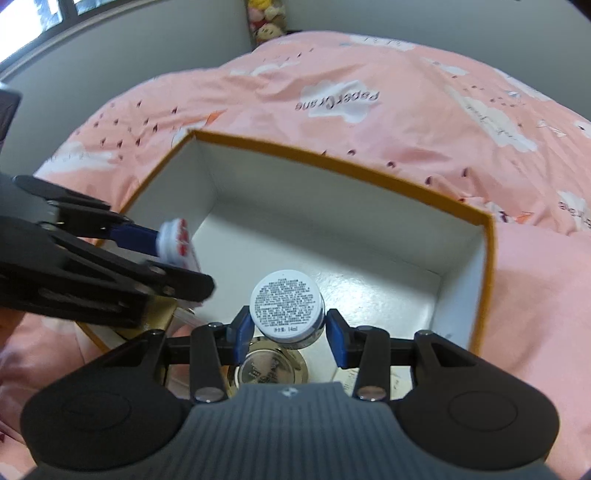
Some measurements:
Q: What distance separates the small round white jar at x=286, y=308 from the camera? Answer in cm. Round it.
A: 13
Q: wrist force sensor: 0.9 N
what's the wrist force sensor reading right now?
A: the wrist force sensor reads 0.9 N.
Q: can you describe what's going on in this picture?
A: a dark gripper with blue-tipped fingers is holding a small container with a white lid over an open white box with a golden-brown rim. another gripper reaches in from the left, holding a white-capped item. the box sits on pink patterned bedding, with a grey wall behind it.
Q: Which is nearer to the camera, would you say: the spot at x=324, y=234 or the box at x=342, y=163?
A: box at x=342, y=163
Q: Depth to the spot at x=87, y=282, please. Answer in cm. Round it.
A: 9
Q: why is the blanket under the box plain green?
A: it isn't green, it's pink with a printed pattern on it.
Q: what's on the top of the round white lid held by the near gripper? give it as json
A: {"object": "round white lid", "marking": "small dark printed text"}
